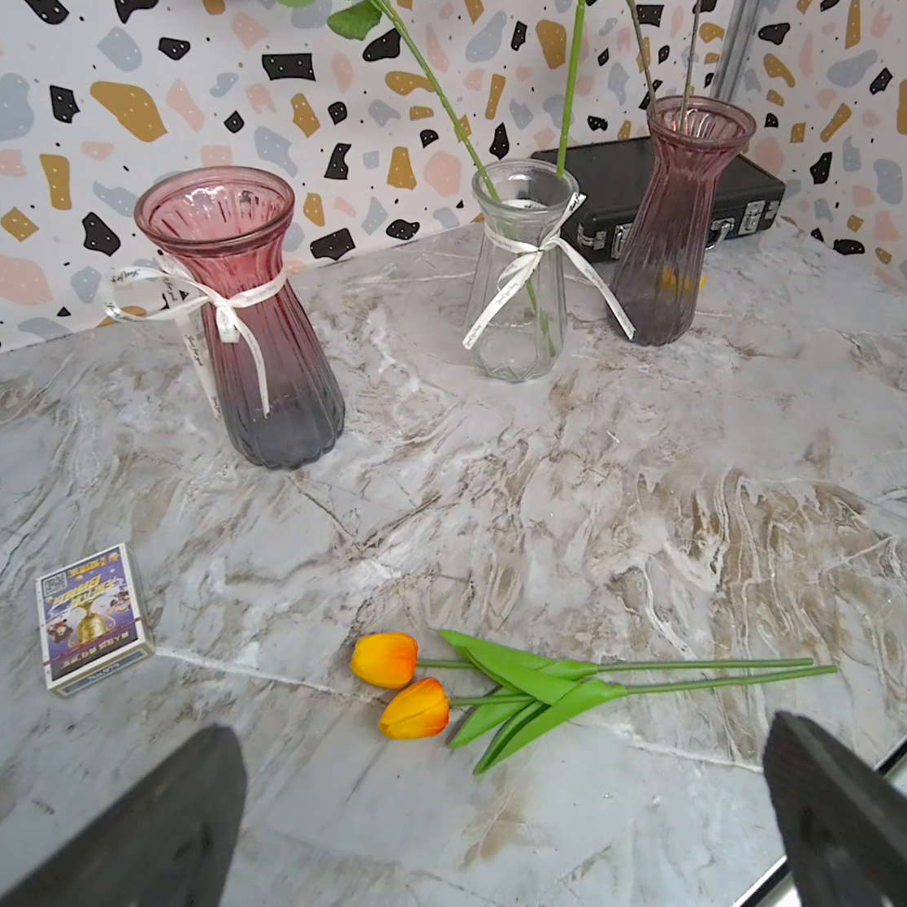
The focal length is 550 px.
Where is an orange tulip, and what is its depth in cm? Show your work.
Location: (419, 709)
Opposite edges: (383, 733), (448, 696)
Apparent size = √((448 - 383)² + (733 - 696)²) = 75 px
Real size ≈ 4.5 cm
Depth = focal length × real size / apparent size = 550 × 4.5 / 75 = 33.0 cm
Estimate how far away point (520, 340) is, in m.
0.544
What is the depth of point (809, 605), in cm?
43.4
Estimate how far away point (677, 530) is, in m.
0.470
